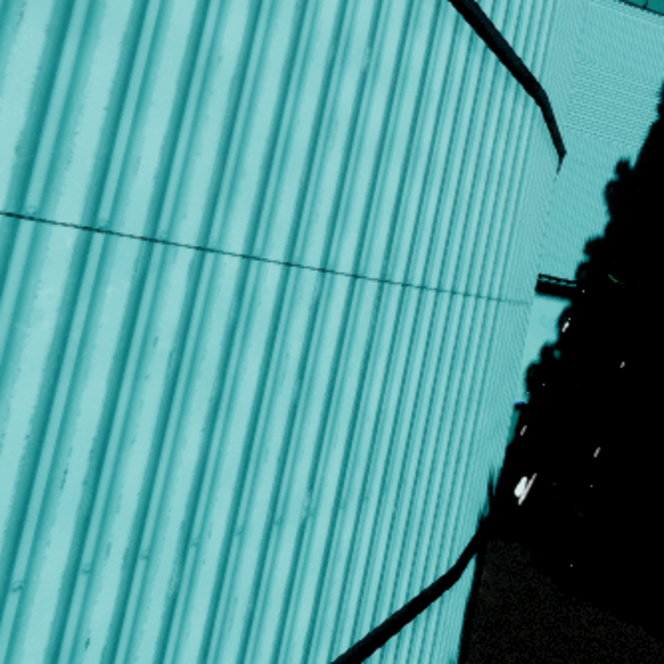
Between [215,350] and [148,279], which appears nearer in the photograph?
[148,279]

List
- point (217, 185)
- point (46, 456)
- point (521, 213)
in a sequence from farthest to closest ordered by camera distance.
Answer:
point (521, 213) > point (217, 185) > point (46, 456)

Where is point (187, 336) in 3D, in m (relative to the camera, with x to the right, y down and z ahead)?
(-0.45, 0.00, 2.10)

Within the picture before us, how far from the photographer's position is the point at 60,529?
197 cm

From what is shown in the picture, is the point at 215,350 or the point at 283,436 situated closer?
the point at 215,350

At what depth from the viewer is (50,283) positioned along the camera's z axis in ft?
5.74

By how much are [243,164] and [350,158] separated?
519mm

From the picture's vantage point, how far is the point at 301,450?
2608 mm

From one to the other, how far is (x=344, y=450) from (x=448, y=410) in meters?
1.02

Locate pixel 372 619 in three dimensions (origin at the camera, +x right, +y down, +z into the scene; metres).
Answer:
(0.22, 1.36, 3.37)

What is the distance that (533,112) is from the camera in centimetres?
381

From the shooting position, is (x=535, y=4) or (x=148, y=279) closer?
(x=148, y=279)

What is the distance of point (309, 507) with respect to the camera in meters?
2.72

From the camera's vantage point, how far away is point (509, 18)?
126 inches

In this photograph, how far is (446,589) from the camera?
13.3ft

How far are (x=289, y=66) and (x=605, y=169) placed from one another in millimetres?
11900

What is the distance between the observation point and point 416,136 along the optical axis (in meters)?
2.68

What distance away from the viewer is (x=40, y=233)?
1.70 metres

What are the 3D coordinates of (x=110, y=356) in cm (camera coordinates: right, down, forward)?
(-63, 5, 193)

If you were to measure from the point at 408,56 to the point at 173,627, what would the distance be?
227 centimetres

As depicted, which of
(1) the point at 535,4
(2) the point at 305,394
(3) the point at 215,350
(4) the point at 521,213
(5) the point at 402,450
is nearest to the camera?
(3) the point at 215,350

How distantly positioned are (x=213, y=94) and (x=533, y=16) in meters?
2.50

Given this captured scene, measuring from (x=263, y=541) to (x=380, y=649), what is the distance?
4.45 ft
